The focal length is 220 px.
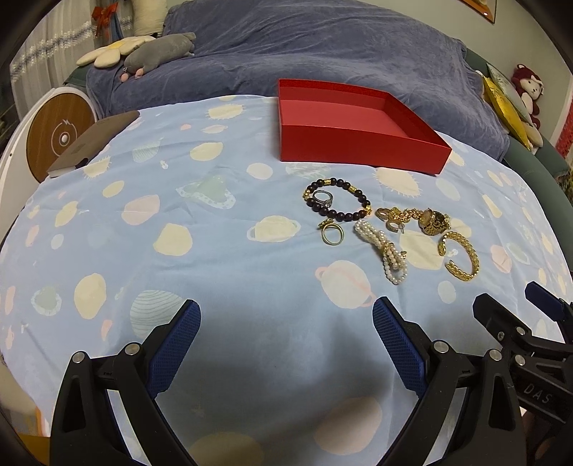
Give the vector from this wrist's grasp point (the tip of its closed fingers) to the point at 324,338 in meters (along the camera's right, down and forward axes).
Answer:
(0.025, 0.032, 0.010)

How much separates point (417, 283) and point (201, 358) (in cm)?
18.2

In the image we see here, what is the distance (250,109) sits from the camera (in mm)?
348

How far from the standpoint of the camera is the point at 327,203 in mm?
214

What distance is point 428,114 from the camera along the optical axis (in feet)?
2.25

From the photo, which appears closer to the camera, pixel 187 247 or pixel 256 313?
pixel 256 313

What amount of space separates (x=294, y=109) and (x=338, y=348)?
0.39m

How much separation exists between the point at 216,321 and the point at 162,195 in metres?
0.15

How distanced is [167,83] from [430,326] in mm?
1105

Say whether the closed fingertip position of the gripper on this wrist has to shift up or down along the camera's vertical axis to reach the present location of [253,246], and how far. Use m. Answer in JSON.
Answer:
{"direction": "up", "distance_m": 0.031}

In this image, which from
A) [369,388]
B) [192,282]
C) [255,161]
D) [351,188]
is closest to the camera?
[369,388]

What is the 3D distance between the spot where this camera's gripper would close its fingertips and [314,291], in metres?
0.04

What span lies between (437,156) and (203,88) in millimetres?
867

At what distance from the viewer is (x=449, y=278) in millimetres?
174

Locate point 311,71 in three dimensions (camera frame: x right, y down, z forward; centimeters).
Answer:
(9.1, -64.7, 66.3)

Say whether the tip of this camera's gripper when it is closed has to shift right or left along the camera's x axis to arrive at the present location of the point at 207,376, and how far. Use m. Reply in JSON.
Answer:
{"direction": "left", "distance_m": 0.052}

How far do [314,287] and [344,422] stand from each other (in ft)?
0.34

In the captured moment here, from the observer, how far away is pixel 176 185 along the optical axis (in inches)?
8.67

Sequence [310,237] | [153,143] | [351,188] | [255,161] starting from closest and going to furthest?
[310,237], [351,188], [255,161], [153,143]

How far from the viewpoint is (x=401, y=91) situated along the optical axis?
66.6 centimetres

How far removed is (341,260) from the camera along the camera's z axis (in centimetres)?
18.0

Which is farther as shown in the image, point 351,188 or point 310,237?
point 351,188

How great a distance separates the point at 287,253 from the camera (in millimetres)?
180

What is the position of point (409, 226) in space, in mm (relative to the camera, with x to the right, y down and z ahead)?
(130, -16, 211)

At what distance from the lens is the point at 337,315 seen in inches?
5.96

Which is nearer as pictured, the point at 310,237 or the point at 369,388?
the point at 369,388

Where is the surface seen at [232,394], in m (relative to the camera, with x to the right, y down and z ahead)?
(-0.035, 0.097, 0.113)
